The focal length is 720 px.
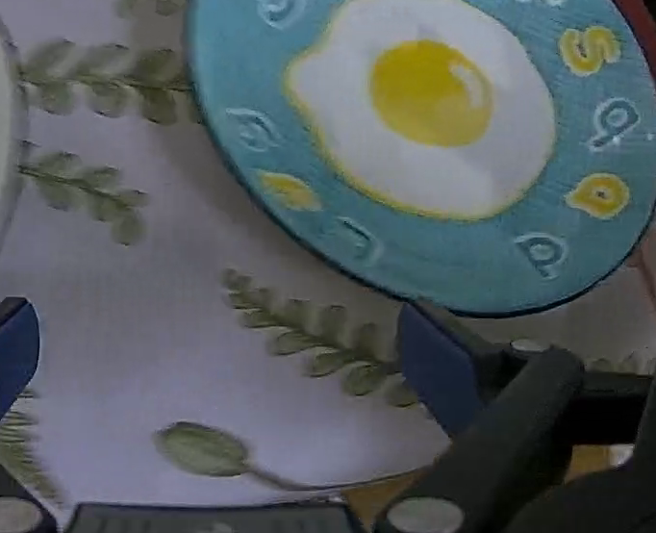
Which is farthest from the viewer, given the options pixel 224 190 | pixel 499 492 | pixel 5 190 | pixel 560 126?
pixel 560 126

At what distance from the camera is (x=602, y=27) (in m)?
0.302

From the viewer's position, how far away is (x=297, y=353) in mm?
248

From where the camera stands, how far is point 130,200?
0.252 meters

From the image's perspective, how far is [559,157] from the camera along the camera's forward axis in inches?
11.56

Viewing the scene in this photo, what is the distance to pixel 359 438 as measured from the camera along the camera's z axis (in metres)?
0.244

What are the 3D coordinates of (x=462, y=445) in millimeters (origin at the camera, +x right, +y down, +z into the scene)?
(16, 21, 80)

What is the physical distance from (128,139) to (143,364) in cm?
8.6

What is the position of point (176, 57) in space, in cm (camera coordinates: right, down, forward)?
(-6.1, -8.4, 27.7)

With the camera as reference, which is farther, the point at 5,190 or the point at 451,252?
the point at 451,252

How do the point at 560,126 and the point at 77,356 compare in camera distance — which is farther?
the point at 560,126

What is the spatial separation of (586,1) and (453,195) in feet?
0.402

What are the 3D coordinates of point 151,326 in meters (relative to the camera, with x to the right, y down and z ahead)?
(-0.059, 0.021, 0.239)

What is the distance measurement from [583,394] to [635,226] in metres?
0.188

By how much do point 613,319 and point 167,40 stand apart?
0.219 metres

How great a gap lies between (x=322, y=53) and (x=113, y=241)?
0.376ft

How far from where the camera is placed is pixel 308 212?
0.246 metres

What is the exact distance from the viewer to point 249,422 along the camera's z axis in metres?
0.236

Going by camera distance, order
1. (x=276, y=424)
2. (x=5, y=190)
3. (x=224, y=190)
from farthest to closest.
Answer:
(x=224, y=190)
(x=276, y=424)
(x=5, y=190)

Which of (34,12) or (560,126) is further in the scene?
(560,126)

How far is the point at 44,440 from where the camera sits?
21.7cm

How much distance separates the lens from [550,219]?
0.910 ft

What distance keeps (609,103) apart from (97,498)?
0.258m
